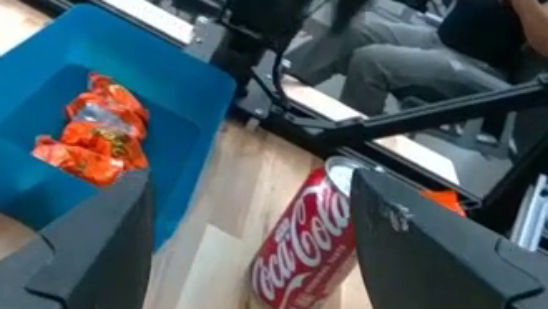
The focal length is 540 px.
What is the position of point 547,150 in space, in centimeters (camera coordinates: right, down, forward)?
(29.5, -0.7, 62.7)

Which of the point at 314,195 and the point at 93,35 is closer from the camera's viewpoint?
the point at 314,195

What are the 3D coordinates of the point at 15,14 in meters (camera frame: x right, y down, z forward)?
(-0.301, -0.163, 0.584)

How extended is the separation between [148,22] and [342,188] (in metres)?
0.462

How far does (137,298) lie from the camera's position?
8.9cm

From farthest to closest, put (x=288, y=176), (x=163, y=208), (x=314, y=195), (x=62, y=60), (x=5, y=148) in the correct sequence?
(x=288, y=176), (x=62, y=60), (x=163, y=208), (x=314, y=195), (x=5, y=148)

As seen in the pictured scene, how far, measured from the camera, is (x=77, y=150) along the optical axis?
0.420 meters

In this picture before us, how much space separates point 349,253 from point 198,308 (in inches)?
4.61

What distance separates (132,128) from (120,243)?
431mm

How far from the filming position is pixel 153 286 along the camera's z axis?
1.305 feet

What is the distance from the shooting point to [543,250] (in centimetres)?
72.6

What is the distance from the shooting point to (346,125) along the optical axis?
2.176ft

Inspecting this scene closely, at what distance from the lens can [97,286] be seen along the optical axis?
0.211 ft

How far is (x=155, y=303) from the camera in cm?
38.8

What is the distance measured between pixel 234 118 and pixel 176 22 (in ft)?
0.752

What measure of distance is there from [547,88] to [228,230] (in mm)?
366

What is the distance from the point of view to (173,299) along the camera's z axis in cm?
39.8

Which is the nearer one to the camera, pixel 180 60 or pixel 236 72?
pixel 180 60

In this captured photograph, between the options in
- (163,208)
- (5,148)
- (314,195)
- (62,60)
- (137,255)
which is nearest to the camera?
(137,255)

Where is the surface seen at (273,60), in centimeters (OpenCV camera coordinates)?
(-0.3, -12.2, 69.7)

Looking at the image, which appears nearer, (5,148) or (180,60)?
(5,148)

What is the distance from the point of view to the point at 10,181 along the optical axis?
35.3cm

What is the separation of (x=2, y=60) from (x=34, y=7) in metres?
0.247
